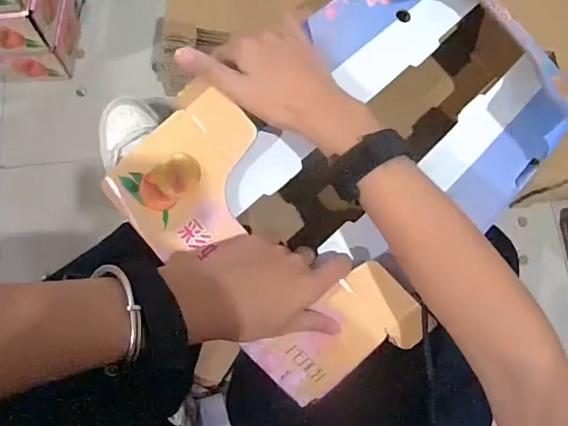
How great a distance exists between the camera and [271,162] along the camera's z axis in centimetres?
38.9

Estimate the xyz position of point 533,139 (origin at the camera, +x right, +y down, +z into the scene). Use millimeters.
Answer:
(239, -63, 418)

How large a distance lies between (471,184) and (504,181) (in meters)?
0.033

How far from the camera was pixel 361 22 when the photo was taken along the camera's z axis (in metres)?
0.410

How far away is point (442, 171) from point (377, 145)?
13.3 centimetres

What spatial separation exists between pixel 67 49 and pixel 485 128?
0.537 metres

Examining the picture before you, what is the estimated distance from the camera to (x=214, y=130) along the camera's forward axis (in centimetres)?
37.1

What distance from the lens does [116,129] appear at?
0.561 metres

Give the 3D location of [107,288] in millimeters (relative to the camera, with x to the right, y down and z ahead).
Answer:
(-92, 43, 240)

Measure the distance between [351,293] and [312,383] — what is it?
3.29 inches

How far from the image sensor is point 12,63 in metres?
0.553

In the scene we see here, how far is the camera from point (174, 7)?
20.31 inches

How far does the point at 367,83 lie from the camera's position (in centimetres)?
40.7

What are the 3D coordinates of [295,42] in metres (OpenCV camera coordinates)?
(0.008, -0.136, 0.371)

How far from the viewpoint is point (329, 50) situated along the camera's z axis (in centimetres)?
40.5

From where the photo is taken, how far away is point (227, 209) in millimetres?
377
